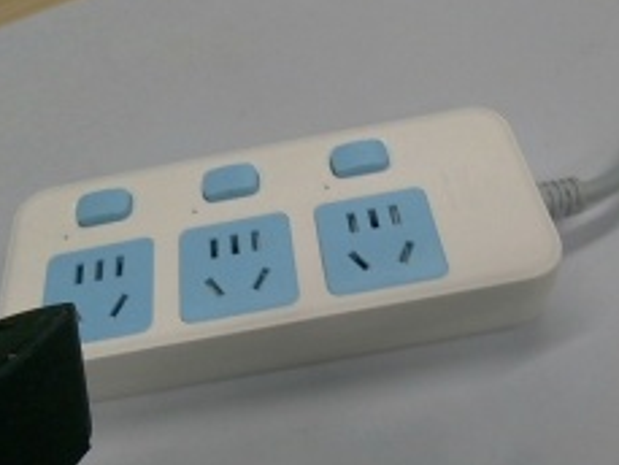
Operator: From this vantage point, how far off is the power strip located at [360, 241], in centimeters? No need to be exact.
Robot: Roughly 17 centimeters from the viewpoint.
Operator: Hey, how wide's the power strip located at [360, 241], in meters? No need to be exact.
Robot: Just about 0.07 meters.
